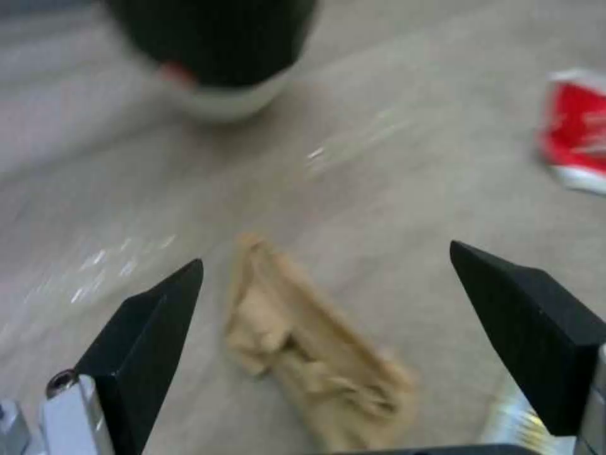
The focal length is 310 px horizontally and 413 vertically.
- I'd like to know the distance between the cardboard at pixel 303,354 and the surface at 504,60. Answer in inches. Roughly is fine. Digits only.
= 20
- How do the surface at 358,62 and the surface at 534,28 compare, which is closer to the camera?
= surface at 358,62
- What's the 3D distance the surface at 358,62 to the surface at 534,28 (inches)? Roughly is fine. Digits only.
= 14
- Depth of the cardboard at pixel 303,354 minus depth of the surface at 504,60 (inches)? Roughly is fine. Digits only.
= -11
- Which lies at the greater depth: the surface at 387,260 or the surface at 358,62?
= surface at 358,62
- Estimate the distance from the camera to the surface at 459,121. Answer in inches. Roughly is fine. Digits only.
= 16
